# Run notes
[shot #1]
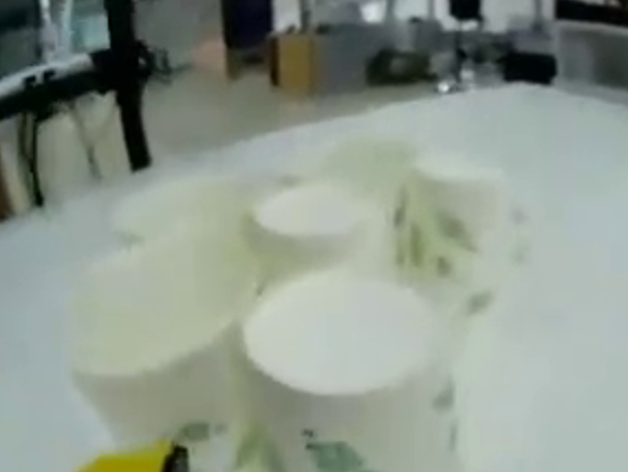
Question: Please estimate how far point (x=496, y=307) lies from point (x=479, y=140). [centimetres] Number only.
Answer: 35.1

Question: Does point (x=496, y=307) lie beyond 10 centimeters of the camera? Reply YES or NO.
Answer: YES

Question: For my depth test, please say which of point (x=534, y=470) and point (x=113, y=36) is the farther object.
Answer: point (x=113, y=36)

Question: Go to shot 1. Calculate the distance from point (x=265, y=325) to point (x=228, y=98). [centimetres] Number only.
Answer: 531.7

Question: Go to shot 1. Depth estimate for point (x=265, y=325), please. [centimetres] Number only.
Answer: 11.4

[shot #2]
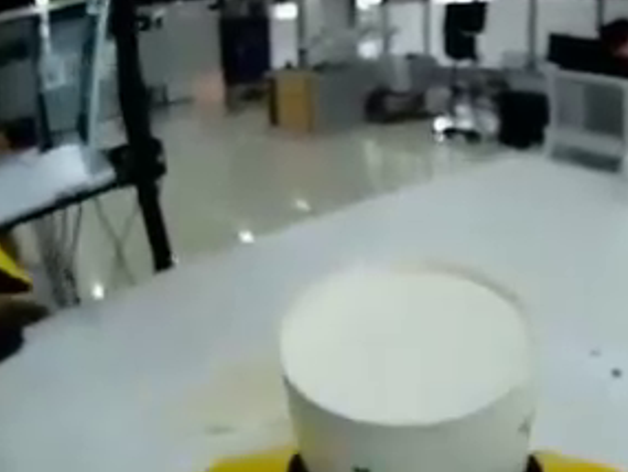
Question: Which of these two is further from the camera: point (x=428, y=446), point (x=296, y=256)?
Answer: point (x=296, y=256)

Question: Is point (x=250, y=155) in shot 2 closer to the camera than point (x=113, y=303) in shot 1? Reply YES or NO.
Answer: NO

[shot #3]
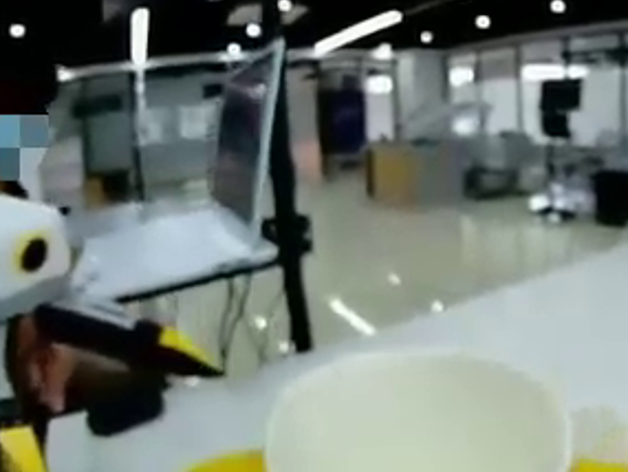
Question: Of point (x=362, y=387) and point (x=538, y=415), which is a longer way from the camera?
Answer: point (x=362, y=387)

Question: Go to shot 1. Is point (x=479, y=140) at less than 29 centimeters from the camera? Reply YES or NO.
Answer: NO

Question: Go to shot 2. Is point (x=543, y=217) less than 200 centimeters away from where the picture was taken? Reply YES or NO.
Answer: YES

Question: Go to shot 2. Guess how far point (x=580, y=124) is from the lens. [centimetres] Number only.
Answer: 193.5

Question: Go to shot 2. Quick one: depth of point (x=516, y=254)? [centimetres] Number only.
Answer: 56.3

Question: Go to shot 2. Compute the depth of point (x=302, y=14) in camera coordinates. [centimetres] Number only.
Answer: 526.3

